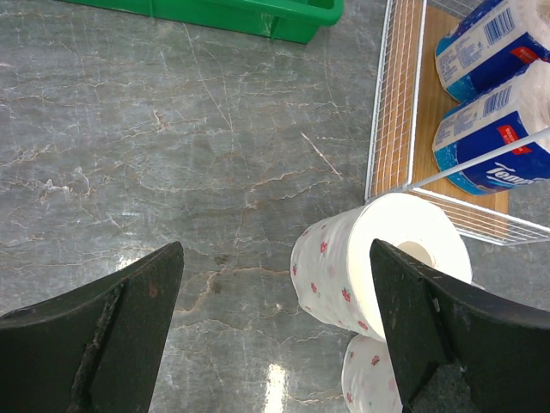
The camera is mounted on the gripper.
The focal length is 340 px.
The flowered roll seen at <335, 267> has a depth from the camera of 24.1 centimeters.
